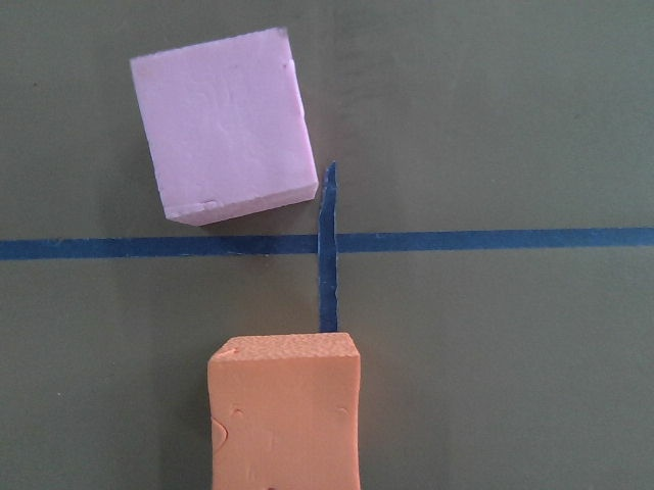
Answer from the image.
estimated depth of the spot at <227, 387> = 16.2 centimeters.
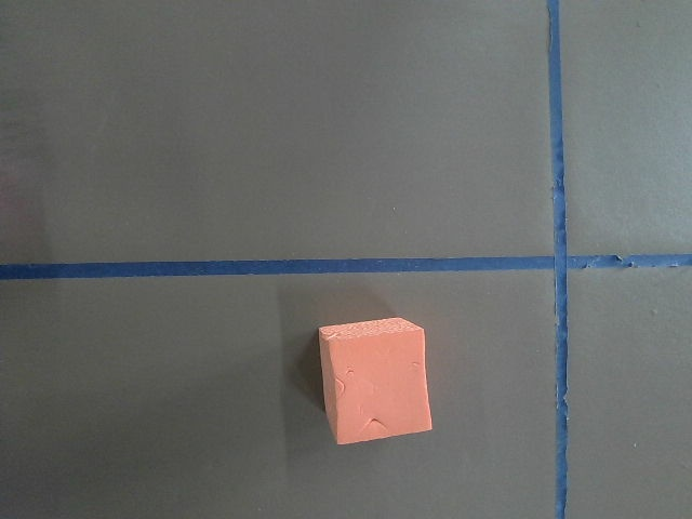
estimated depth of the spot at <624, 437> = 37.1 centimeters.
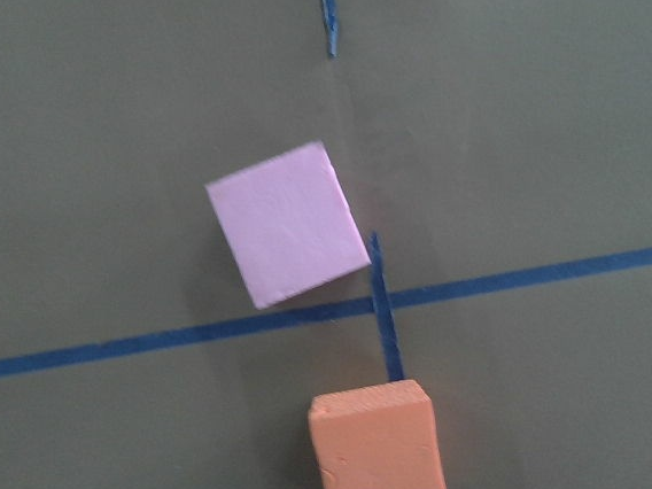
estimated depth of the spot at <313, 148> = 26.5 centimeters.
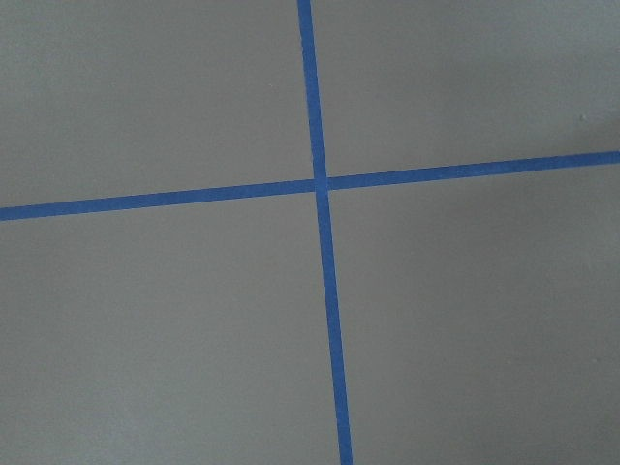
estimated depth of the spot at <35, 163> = 34.0 centimeters.
